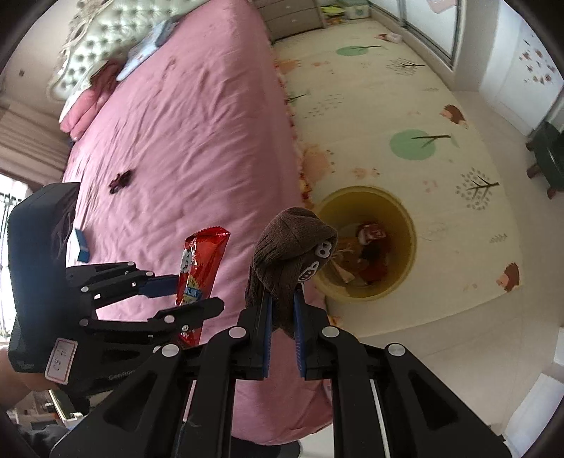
Which is more close to camera, the spot at 345,60 or the spot at 275,276?
Answer: The spot at 275,276.
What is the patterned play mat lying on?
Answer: The patterned mat is lying on the floor.
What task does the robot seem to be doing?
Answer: It seems to be picking up items and putting them into the round yellow container.
Tell me the distance between the camera and the wide pink bed at 183,148.
Answer: 388 mm.
How distant is the round yellow plastic bin at 405,226 from the wide pink bed at 183,148?
Answer: 529 mm.
Camera-to-round yellow plastic bin at 405,226 range?
Answer: 462 mm.
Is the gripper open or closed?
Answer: The gripper is closed on a dark, soft item.
